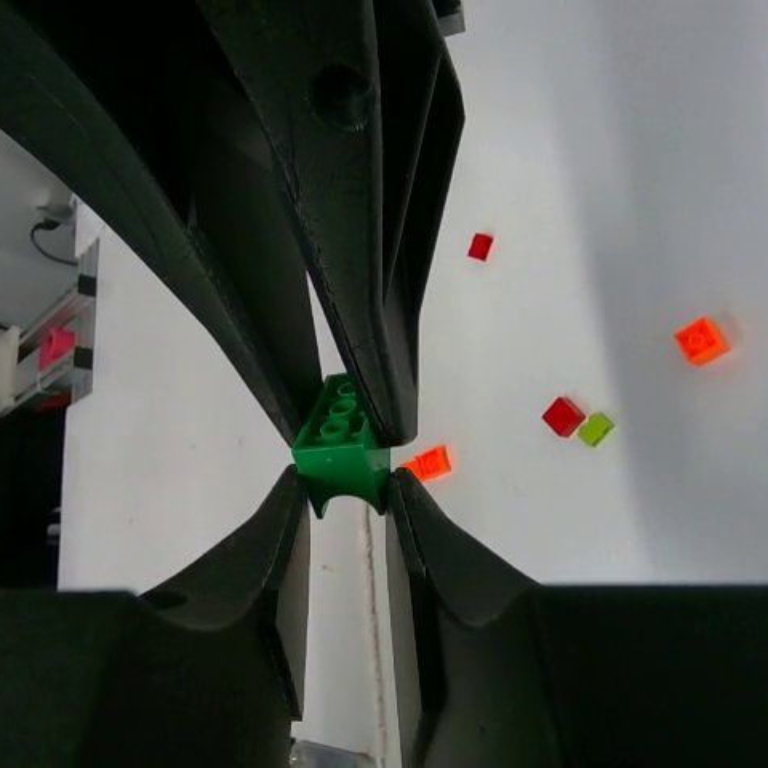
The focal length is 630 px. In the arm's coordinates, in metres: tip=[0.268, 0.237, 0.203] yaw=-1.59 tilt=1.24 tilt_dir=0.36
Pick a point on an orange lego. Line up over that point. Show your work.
Orange lego: at (703, 343)
Going straight down, the gripper lands at: (689, 503)
Error right in the image ≈ 0.019 m
Error up in the image ≈ 0.071 m
Image right, in the arm's axes = (cos(yaw), sin(yaw)) = (cos(-1.59), sin(-1.59)) = (-0.019, -1.000)
Image up, in the arm's axes = (-sin(yaw), cos(yaw)) = (1.000, -0.019)
Move = error right × image right + error up × image up = 0.019 × (-0.019, -1.000) + 0.071 × (1.000, -0.019) = (0.071, -0.020) m
Target = tip + move = (0.268, 0.237) + (0.071, -0.020) = (0.339, 0.217) m
Length of the move = √(0.071² + (-0.020)²) = 0.074 m
Lined up before the move (within 0.02 m)? 0.074 ≥ 0.02, so no
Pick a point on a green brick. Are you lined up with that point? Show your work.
Green brick: at (340, 456)
Going straight down, the gripper lands at: (689, 503)
Error right in the image ≈ 0.015 m (measured in the arm's xy plane; from this camera angle, the point appears left of the landing spot)
Error up in the image ≈ 0.003 m
Image right, in the arm's axes = (cos(yaw), sin(yaw)) = (cos(-1.59), sin(-1.59)) = (-0.019, -1.000)
Image up, in the arm's axes = (-sin(yaw), cos(yaw)) = (1.000, -0.019)
Move = error right × image right + error up × image up = 0.015 × (-0.019, -1.000) + 0.003 × (1.000, -0.019) = (0.003, -0.015) m
Target = tip + move = (0.268, 0.237) + (0.003, -0.015) = (0.271, 0.222) m
Length of the move = √(0.003² + (-0.015)²) = 0.015 m
Lined up (within 0.02 m)? 0.015 < 0.02, so yes
